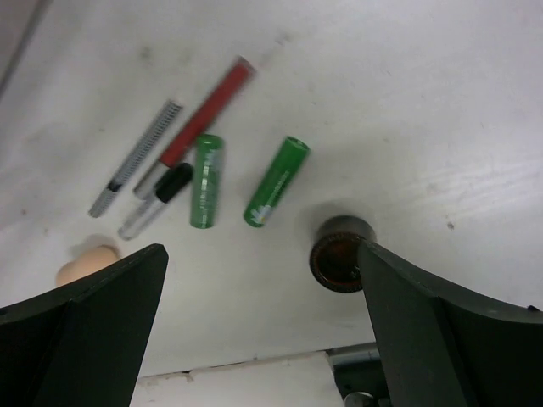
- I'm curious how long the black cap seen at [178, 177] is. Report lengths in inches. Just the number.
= 1.5
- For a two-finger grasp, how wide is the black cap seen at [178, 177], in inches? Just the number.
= 0.6
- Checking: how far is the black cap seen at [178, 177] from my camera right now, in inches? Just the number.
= 9.8
